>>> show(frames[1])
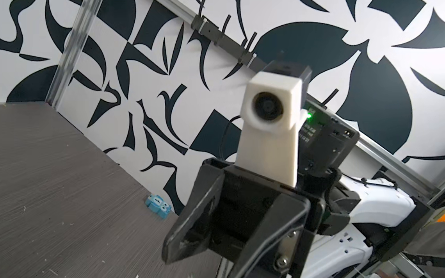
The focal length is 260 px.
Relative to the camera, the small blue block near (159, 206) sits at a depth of 68.9 cm.
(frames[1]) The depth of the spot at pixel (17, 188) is 46.1 cm.
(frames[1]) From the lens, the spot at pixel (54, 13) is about 68.7 cm away.
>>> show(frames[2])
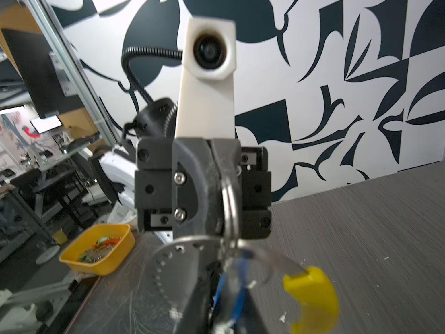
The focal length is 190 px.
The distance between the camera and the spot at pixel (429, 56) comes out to 52.1 cm.
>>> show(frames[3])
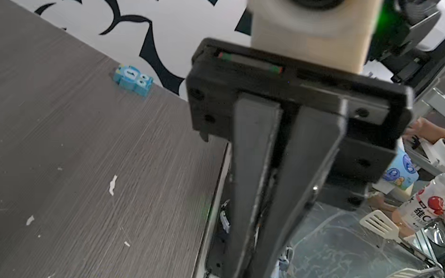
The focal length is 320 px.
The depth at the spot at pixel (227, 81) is 13.6 cm.
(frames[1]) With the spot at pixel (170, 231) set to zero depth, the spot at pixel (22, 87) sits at 54.4 cm.
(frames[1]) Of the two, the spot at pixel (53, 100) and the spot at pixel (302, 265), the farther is the spot at pixel (53, 100).
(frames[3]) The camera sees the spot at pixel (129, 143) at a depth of 54.6 cm.
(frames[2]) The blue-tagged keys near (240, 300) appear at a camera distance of 6.8 cm.
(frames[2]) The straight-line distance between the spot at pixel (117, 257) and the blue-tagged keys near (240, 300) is 68.1 cm.
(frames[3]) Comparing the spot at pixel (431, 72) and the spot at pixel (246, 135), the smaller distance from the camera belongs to the spot at pixel (246, 135).
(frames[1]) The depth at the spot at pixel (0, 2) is 54.6 cm.
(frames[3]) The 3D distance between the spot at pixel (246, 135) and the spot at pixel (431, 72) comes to 39.4 cm.
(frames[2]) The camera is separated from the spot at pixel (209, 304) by 6.8 cm.
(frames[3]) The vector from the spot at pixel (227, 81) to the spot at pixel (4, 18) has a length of 64.9 cm.
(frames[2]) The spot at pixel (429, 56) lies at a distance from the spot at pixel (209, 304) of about 78.3 cm.
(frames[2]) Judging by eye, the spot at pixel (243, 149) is 16.1 cm from the camera.
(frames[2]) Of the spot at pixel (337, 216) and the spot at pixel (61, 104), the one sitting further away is the spot at pixel (61, 104).
